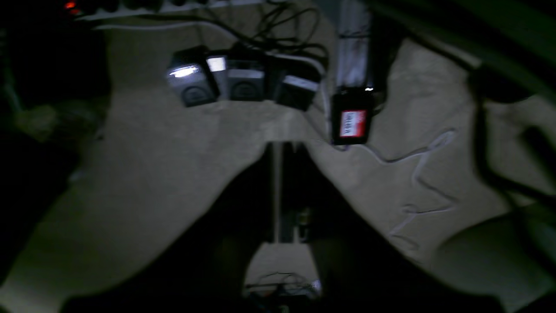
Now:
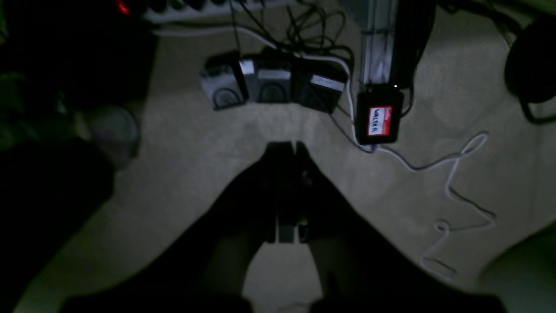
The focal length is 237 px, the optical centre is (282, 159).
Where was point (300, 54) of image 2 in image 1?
[273, 53]
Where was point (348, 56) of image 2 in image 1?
[322, 54]
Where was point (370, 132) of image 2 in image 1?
[342, 134]
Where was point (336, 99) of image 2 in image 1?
[311, 97]
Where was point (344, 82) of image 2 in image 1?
[318, 82]
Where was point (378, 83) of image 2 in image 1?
[351, 86]
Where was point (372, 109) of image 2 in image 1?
[344, 113]
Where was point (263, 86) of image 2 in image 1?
[234, 84]
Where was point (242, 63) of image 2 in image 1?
[211, 61]
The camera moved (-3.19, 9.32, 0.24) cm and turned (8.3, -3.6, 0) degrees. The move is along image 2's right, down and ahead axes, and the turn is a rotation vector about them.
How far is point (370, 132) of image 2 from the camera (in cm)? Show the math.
In image 1: (342, 134)
Lens distortion: small
With the camera's turn undone = (342, 134) rotated by (-8.3, 3.6, 0) degrees = (358, 168)
Parallax in y = 168 - 132 = 36 px
Pixels from centre = 168 - 159 = 9 px
Depth = (focal length * move down - pixels from centre * move ahead) / parallax = (237 * 9.32 - 9 * 0.24) / 36 = (2208.84 - 2.16) / 36 = 2206.68 / 36 = 61.3 cm
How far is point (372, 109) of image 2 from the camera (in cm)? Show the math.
In image 1: (344, 113)
Lens distortion: small
With the camera's turn undone = (344, 113) rotated by (-8.3, 3.6, 0) degrees = (359, 147)
Parallax in y = 147 - 109 = 38 px
Pixels from centre = 147 - 159 = -12 px
Depth = (focal length * move down - pixels from centre * move ahead) / parallax = (237 * 9.32 - (-12) * 0.24) / 38 = (2208.84 - (-2.88)) / 38 = 2211.72 / 38 = 58.2 cm
